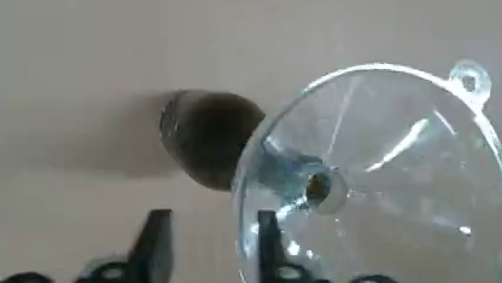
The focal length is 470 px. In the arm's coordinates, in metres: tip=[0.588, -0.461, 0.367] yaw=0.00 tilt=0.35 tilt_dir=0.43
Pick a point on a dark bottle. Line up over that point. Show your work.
Dark bottle: pixel (208, 127)
Spot straight below the gripper: (132, 135)
Gap right in the picture ≈ 0.049 m
Gap up in the picture ≈ 0.018 m
Picture right, in the arm's axes = (cos(yaw), sin(yaw)) = (cos(0.00), sin(0.00)) = (1.000, 0.000)
Picture up, in the arm's axes = (-sin(yaw), cos(yaw)) = (0.000, 1.000)
Move = gap right × picture right + gap up × picture up = 0.049 × (1.000, 0.000) + 0.018 × (0.000, 1.000) = (0.049, 0.018) m
Goal = tip + move = (0.588, -0.461) + (0.049, 0.018) = (0.637, -0.443) m
Length of the move = √(0.049² + 0.018²) = 0.052 m
Lined up already (within 0.02 m)? 0.052 ≥ 0.02, so no
